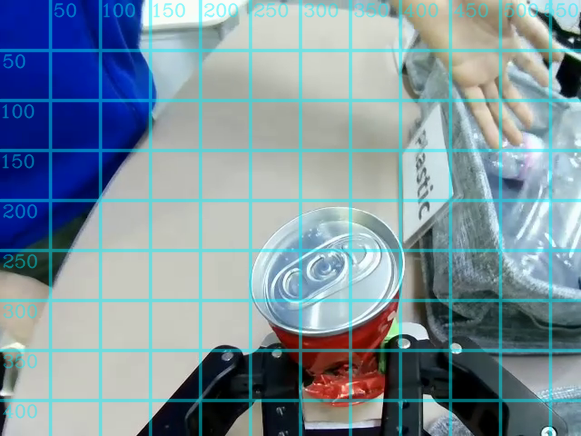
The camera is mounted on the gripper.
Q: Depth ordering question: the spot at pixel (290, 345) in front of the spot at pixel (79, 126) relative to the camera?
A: yep
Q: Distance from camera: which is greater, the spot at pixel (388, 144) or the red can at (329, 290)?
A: the spot at pixel (388, 144)
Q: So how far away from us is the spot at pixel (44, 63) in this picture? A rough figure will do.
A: 199 mm
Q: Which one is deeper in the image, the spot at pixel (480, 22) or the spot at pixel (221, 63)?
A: the spot at pixel (221, 63)
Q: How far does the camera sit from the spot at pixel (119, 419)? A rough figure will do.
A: 179 mm
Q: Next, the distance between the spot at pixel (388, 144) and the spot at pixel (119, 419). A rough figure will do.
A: 367 mm
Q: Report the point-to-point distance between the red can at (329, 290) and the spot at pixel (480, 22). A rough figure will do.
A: 232 mm
